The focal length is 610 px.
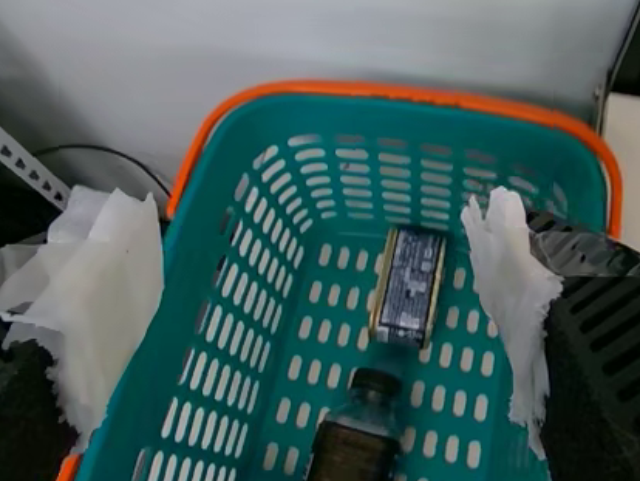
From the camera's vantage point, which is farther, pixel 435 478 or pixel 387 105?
pixel 435 478

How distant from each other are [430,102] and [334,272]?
21.0 cm

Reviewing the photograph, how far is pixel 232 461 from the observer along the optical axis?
1.602 feet

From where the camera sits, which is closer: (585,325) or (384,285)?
(585,325)

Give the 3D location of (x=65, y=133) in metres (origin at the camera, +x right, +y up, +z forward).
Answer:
(-0.406, 0.171, 0.980)

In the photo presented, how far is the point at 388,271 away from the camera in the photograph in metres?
0.505

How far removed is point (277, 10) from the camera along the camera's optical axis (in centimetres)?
55.4

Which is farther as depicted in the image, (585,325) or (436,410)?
(436,410)

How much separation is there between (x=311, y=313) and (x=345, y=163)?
0.488 ft

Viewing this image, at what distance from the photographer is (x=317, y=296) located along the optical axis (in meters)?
0.567

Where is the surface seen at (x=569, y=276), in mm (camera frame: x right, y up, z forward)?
(41, -6, 97)

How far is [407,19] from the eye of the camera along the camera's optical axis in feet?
1.680

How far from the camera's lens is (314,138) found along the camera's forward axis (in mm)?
472

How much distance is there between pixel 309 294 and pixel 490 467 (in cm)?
21.5

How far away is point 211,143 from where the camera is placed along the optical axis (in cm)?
41.3

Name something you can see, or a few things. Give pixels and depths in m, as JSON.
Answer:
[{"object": "can", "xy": [410, 286], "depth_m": 0.497}]

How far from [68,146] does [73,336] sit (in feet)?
3.267

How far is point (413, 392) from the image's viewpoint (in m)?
0.517
